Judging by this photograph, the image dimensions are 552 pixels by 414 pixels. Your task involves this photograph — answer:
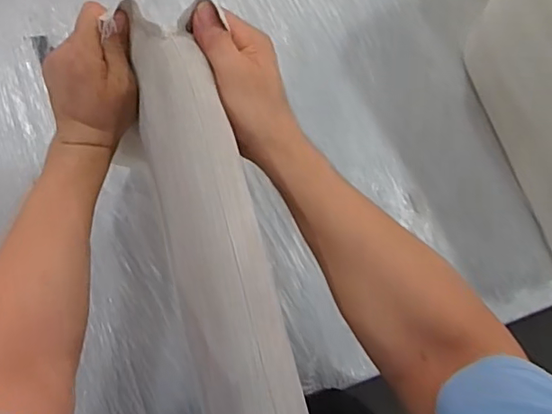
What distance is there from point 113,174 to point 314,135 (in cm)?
32.2

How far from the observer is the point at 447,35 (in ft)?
3.018

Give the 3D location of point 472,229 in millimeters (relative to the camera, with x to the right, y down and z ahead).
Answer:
(303, 36, 892)

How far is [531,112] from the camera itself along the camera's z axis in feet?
2.554

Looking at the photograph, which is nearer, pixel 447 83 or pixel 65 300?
pixel 65 300

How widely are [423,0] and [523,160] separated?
30.3 centimetres

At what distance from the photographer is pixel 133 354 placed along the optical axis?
80.2 cm

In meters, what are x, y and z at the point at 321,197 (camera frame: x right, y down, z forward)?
(0.034, -0.007, 0.444)

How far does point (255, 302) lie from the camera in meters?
0.394

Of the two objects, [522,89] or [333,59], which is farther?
[333,59]

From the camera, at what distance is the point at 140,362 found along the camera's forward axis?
80.2 cm

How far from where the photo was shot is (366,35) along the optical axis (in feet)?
2.976

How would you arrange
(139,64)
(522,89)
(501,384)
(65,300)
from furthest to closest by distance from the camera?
(522,89) > (139,64) > (65,300) > (501,384)

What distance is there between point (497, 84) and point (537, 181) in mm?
154

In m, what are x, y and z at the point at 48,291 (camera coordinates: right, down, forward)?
(-0.177, 0.066, 0.402)

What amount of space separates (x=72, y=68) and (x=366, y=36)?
577 millimetres

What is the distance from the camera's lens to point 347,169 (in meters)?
0.876

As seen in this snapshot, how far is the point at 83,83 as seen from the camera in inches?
17.88

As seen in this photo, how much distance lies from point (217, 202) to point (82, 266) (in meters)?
0.145

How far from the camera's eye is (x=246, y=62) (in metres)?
0.428

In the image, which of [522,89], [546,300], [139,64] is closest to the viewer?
[139,64]

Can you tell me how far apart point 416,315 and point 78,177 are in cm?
29.9

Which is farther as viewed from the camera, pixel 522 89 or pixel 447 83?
pixel 447 83
